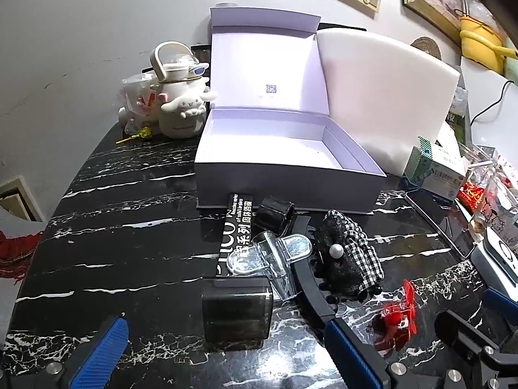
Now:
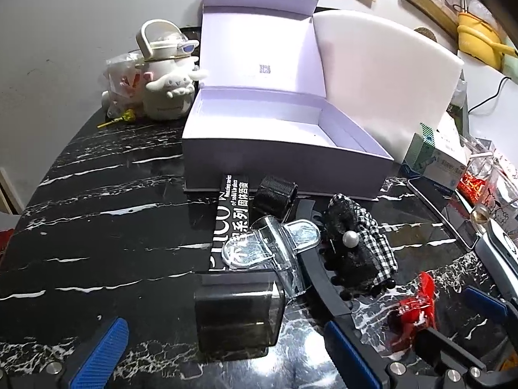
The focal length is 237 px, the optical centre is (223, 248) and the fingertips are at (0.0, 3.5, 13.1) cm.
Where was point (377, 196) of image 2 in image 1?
[372, 209]
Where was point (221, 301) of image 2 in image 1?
[224, 300]
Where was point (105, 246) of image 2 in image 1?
[127, 255]
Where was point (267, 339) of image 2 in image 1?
[262, 334]
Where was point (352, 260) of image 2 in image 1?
[337, 269]
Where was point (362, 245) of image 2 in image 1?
[348, 256]
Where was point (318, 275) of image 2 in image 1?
[308, 282]
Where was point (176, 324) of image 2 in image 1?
[188, 320]
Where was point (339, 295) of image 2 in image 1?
[325, 299]
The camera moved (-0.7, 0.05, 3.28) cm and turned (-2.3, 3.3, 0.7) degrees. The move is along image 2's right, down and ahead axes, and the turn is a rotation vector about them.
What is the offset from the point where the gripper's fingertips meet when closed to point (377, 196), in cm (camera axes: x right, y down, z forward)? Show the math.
Match in image 1: (372, 209)
Lens distortion: too large to triangulate
Depth ≈ 23.1 cm
Right of the camera ≈ 18.1 cm
Down from the camera ≈ -6.2 cm
From the fingertips = (right, down, depth) - fingertips = (18.1, -6.2, 23.1) - (0.0, 3.5, 13.1) = (18.1, -9.7, 10.0) cm
Between the fingers? no
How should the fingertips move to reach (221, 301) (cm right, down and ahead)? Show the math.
Match in image 1: (224, 300)
Lens distortion: small
Without the rotation = (224, 300) rotated by (2.3, -3.3, -0.7) degrees = (211, 290)
Disparity in y = 290 - 301 = -11 px
Pixels from centre = 290 - 248 = 42 px
Depth = (focal length × move down - pixels from centre × move ahead) / disparity = (237 × 0.05 - 42 × 3.28) / (-11) = (11.85 - 137.76) / (-11) = -125.91 / (-11) = 11.4 cm
Right of the camera = (x - centre x) × depth / focal length = (221 - 223) × 11.4 / 237 = -0.1 cm
Down from the camera = (y - centre y) × depth / focal length = (301 - 248) × 11.4 / 237 = 2.5 cm
From the fingertips = (right, down, depth) - fingertips = (-0.1, 2.5, 11.4) - (0.0, 3.5, 13.1) = (-0.1, -1.0, -1.7) cm
Between the fingers? maybe
